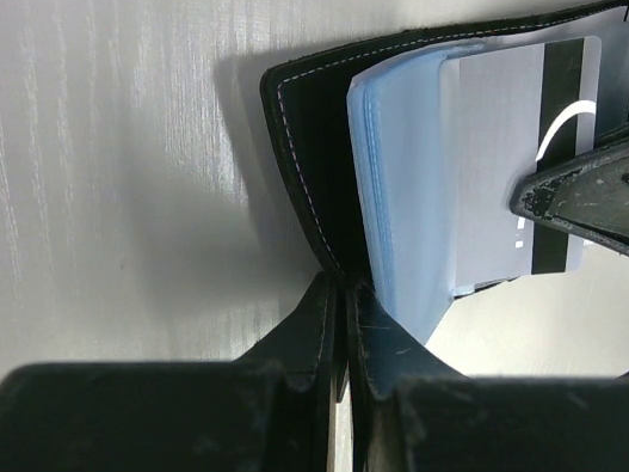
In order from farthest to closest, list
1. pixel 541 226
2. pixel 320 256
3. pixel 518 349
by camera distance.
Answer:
pixel 518 349 > pixel 541 226 > pixel 320 256

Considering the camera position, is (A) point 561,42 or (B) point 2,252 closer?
(B) point 2,252

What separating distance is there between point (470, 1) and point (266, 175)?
82 mm

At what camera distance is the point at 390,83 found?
0.357 feet

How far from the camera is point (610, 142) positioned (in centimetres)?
14.5

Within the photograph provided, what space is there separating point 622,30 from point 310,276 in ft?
0.48

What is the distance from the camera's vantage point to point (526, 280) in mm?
213

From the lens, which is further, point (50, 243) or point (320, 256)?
point (320, 256)

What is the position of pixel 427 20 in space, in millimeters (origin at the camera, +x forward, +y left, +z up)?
(132, -33, 62)

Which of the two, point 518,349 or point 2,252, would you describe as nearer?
point 2,252

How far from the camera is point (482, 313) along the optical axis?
204 millimetres

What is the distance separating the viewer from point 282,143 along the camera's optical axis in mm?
114

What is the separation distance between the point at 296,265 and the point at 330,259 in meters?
0.01

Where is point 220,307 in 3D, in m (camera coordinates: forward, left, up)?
(0.134, 0.026, -0.020)

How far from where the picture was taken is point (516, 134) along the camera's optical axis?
14.8 cm

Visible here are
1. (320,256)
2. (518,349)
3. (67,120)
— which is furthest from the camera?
(518,349)

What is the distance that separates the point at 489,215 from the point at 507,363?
111mm

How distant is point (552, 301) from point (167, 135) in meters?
0.21

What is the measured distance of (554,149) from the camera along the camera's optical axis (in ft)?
0.49

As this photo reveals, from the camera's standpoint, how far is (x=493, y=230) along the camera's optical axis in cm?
16.1

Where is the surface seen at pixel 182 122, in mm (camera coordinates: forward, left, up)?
(109, 31, 26)

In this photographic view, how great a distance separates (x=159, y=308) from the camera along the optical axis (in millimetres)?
125

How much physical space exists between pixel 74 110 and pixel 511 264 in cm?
14.5
